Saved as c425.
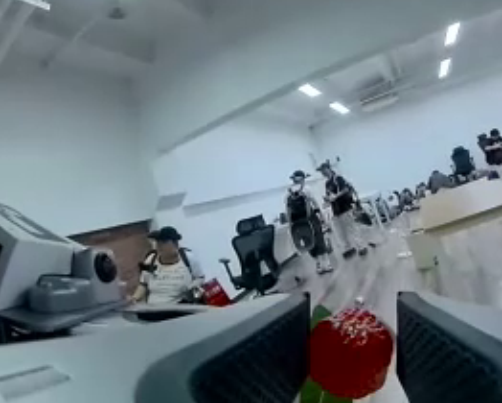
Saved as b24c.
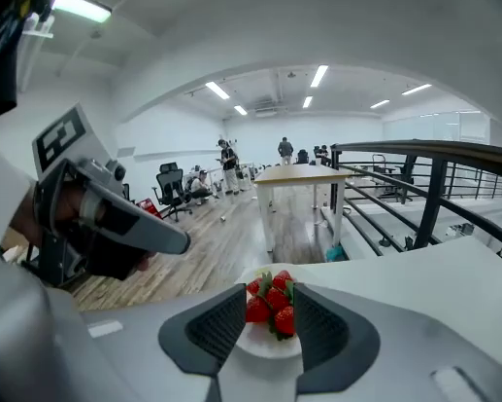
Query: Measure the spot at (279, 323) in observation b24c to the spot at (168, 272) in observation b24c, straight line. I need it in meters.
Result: 1.73 meters
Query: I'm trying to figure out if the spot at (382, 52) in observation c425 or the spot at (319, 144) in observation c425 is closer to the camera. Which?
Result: the spot at (382, 52) in observation c425
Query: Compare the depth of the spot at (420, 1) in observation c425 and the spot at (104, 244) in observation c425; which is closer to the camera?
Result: the spot at (420, 1) in observation c425
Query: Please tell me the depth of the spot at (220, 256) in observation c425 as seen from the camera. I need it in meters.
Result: 4.27 meters
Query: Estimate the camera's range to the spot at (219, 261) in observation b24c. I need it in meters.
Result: 1.52 meters
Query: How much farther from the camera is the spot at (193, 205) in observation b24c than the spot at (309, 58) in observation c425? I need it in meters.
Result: 1.43 meters
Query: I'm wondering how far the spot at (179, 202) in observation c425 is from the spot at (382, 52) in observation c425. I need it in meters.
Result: 2.90 meters
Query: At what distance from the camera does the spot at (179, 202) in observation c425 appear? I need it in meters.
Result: 3.78 meters
